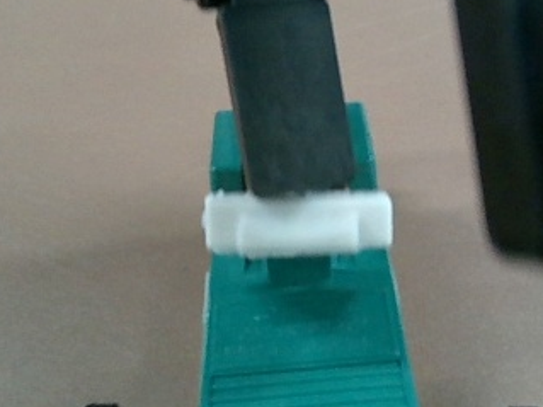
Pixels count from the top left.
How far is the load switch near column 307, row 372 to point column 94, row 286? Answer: About 3.6 inches
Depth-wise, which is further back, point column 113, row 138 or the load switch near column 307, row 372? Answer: Point column 113, row 138
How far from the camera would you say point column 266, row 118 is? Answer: About 5.1 inches
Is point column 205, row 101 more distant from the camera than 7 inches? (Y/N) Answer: Y
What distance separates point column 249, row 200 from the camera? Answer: About 5.3 inches
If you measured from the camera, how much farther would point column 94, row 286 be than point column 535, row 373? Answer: About 1.6 inches
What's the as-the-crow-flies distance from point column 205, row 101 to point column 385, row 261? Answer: About 5.8 inches
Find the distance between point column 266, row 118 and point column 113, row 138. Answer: About 5.8 inches
